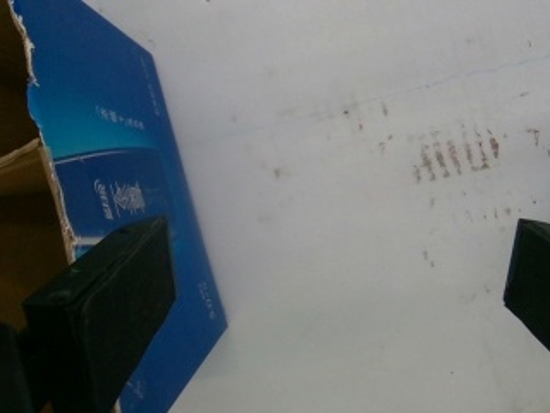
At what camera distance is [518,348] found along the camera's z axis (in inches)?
12.04

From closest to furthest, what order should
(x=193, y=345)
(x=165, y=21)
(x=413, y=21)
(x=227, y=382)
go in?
1. (x=193, y=345)
2. (x=413, y=21)
3. (x=165, y=21)
4. (x=227, y=382)

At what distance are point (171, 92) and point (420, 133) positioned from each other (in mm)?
213

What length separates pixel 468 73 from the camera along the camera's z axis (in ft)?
0.956

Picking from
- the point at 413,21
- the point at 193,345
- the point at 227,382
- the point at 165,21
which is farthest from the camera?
the point at 227,382

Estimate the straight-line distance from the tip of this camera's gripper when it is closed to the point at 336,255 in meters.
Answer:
0.212

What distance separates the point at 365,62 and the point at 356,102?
33mm

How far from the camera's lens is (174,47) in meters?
0.322

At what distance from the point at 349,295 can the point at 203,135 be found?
0.187 metres

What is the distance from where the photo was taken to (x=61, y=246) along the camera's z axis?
0.298m

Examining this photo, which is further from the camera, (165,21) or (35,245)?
(165,21)

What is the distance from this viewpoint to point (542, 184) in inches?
11.46

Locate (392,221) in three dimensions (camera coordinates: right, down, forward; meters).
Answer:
(0.100, 0.012, 0.310)

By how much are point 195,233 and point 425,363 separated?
0.754ft

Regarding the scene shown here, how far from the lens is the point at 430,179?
0.303 metres

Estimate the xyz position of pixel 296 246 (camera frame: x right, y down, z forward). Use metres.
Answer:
(0.019, 0.035, 0.323)

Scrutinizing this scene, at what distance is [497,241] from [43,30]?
339 mm

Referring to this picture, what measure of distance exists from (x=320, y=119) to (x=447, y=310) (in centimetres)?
19.6

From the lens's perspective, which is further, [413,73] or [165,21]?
[165,21]

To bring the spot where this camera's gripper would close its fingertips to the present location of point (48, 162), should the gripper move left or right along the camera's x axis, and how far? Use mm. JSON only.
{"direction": "left", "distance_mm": 116}

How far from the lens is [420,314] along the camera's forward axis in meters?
0.314

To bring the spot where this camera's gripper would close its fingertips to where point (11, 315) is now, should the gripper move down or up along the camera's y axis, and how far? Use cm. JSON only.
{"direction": "down", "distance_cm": 6.1}

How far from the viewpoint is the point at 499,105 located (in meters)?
0.290

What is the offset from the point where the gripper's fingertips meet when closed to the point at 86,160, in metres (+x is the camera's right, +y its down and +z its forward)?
(-0.113, -0.031, 0.083)

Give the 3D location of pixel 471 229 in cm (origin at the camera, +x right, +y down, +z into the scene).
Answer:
(16.6, 1.9, 30.2)

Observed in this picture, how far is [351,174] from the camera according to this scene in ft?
1.021
